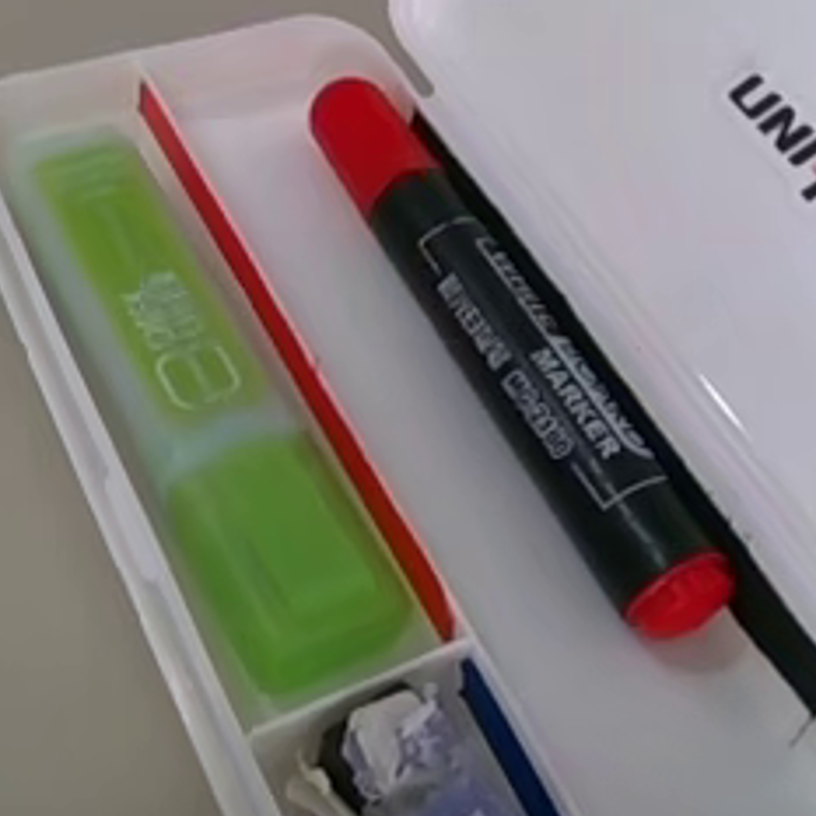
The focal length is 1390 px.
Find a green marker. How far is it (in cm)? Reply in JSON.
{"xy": [288, 569], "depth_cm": 21.0}
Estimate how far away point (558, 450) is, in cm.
23.7
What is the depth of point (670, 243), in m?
0.25
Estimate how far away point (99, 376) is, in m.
0.23
